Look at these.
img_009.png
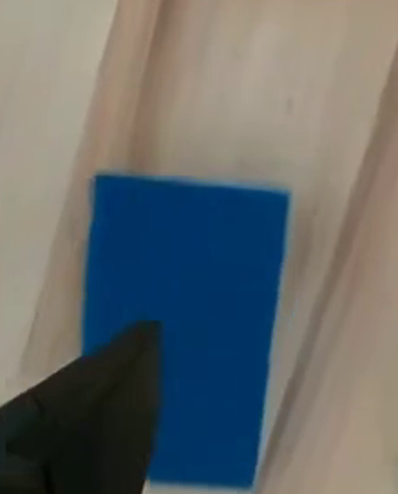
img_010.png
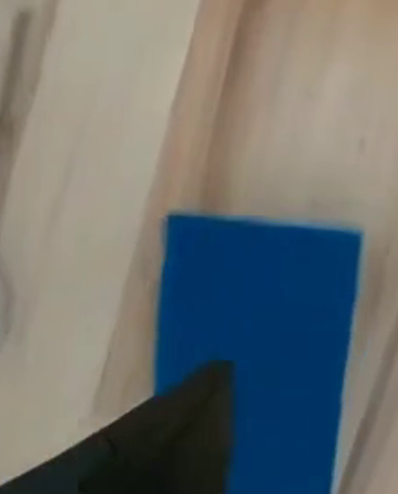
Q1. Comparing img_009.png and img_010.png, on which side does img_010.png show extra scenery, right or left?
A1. left

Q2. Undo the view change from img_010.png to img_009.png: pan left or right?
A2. left

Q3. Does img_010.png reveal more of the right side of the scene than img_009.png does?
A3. no

